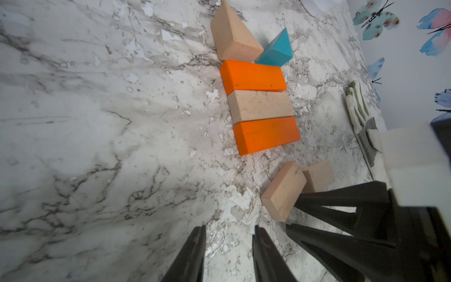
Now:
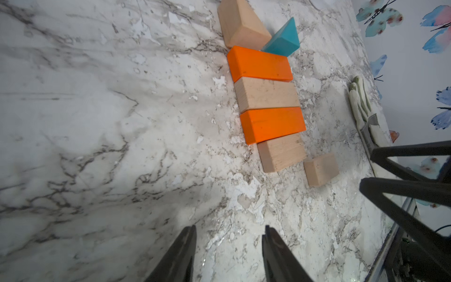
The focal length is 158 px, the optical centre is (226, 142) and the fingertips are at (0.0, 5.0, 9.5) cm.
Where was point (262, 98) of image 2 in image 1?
[255, 110]
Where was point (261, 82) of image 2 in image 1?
[254, 94]
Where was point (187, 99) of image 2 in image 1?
[180, 114]
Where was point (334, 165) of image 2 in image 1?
[329, 172]
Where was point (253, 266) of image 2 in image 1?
[247, 277]
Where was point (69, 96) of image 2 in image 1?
[63, 119]
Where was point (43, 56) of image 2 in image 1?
[38, 81]
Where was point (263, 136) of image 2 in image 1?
[256, 148]
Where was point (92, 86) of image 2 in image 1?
[86, 107]
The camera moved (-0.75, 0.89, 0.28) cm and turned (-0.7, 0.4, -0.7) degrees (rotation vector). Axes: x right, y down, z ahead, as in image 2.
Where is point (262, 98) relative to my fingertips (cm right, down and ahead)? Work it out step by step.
Match in image 1: (255, 110)
Lens distortion: small
Corrected for the turn = (255, 110) rotated by (0.7, -0.4, 0.7) degrees = (254, 108)
Disparity in y = 108 - 98 = 10 px
Pixels from centre = 108 - 142 = -34 px
Depth = (focal length · move down - pixels from centre · move ahead) / disparity = (158 · 0.89 - (-34) · 0.28) / 10 = (140.62 - (-9.52)) / 10 = 150.14 / 10 = 15.0 cm
Right of the camera ≈ 3.5 cm
Down from the camera ≈ -3.9 cm
From the fingertips = (right, down, depth) - fingertips = (3.5, -3.9, 15.0) - (0.0, 5.0, 9.5) = (3.5, -8.9, 5.5) cm
Between the fingers? no
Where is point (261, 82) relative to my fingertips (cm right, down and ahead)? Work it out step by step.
Match in image 1: (254, 94)
Lens distortion: small
Corrected for the turn = (254, 94) rotated by (0.7, -0.4, 0.7) degrees = (254, 92)
Disparity in y = 92 - 82 = 10 px
Pixels from centre = 92 - 142 = -50 px
Depth = (focal length · move down - pixels from centre · move ahead) / disparity = (158 · 0.89 - (-50) · 0.28) / 10 = (140.62 - (-14)) / 10 = 154.62 / 10 = 15.5 cm
Right of the camera ≈ 3.4 cm
Down from the camera ≈ -5.5 cm
From the fingertips = (right, down, depth) - fingertips = (3.4, -5.5, 15.5) - (0.0, 5.0, 9.5) = (3.4, -10.5, 6.0) cm
Between the fingers? no
